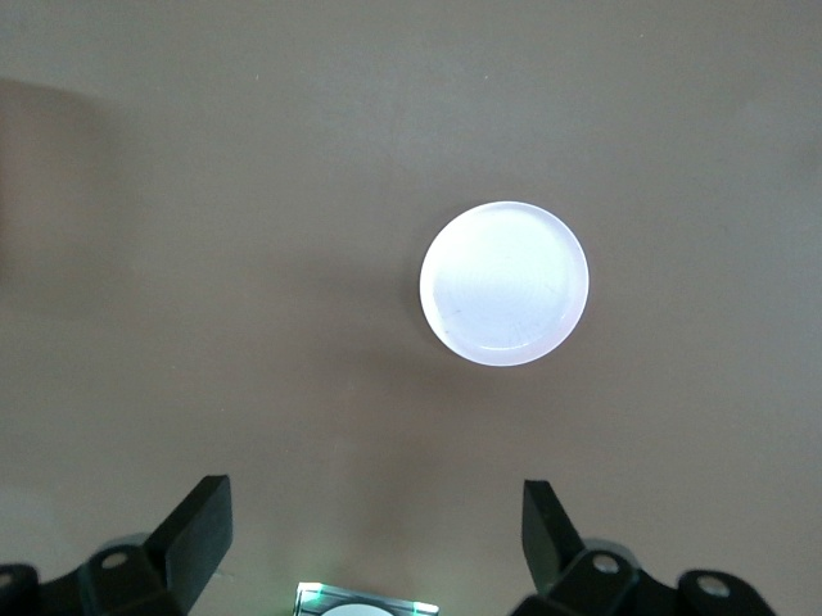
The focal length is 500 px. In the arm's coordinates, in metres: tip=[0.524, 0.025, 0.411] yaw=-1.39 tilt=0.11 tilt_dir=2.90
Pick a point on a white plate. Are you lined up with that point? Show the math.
White plate: at (505, 284)
Where the gripper would land: (417, 283)
Error right in the image ≈ 0.100 m
Error up in the image ≈ -0.001 m
Image right, in the arm's axes = (cos(yaw), sin(yaw)) = (cos(-1.39), sin(-1.39)) = (0.180, -0.984)
Image up, in the arm's axes = (-sin(yaw), cos(yaw)) = (0.984, 0.180)
Move = error right × image right + error up × image up = 0.100 × (0.180, -0.984) + (-0.001) × (0.984, 0.180) = (0.017, -0.099) m
Goal = tip + move = (0.524, 0.025) + (0.017, -0.099) = (0.541, -0.074) m
Length of the move = √(0.017² + (-0.099)²) = 0.100 m
Lined up (within 0.02 m)? 0.100 ≥ 0.02, so no
